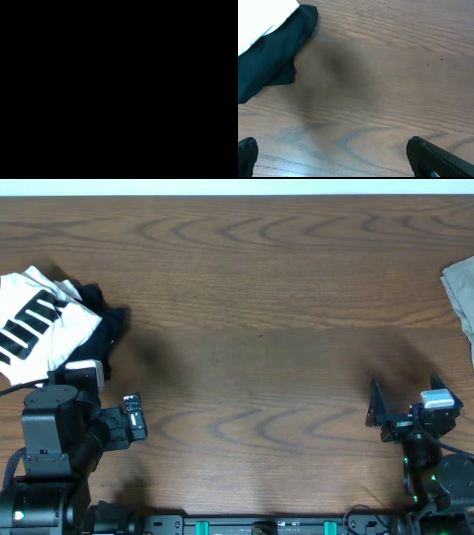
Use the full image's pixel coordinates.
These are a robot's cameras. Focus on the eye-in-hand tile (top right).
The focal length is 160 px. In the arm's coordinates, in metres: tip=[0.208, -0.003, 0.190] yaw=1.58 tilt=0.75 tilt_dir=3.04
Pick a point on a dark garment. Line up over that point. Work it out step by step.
Dark garment: pixel (268, 64)
Going straight down, the gripper lands at: (320, 139)
Error right in the picture ≈ -0.084 m
Error up in the picture ≈ 0.108 m
Picture right, in the arm's axes = (cos(yaw), sin(yaw)) = (cos(1.58), sin(1.58)) = (-0.009, 1.000)
Picture up, in the arm's axes = (-sin(yaw), cos(yaw)) = (-1.000, -0.009)
Move = error right * picture right + error up * picture up = -0.084 * (-0.009, 1.000) + 0.108 * (-1.000, -0.009) = (-0.107, -0.085) m
Goal = tip + move = (0.208, -0.003) + (-0.107, -0.085) = (0.101, -0.088) m
Length of the move = sqrt((-0.107)^2 + (-0.085)^2) = 0.137 m
Lined up before the move (within 0.02 m)? 0.137 >= 0.02, so no
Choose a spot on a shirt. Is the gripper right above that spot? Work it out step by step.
Shirt: pixel (239, 24)
Going straight down, the gripper lands at: (320, 139)
Error right in the picture ≈ -0.111 m
Error up in the picture ≈ 0.137 m
Picture right, in the arm's axes = (cos(yaw), sin(yaw)) = (cos(1.58), sin(1.58)) = (-0.009, 1.000)
Picture up, in the arm's axes = (-sin(yaw), cos(yaw)) = (-1.000, -0.009)
Move = error right * picture right + error up * picture up = -0.111 * (-0.009, 1.000) + 0.137 * (-1.000, -0.009) = (-0.136, -0.112) m
Goal = tip + move = (0.208, -0.003) + (-0.136, -0.112) = (0.072, -0.115) m
Length of the move = sqrt((-0.136)^2 + (-0.112)^2) = 0.176 m
Lined up (within 0.02 m)? 0.176 >= 0.02, so no
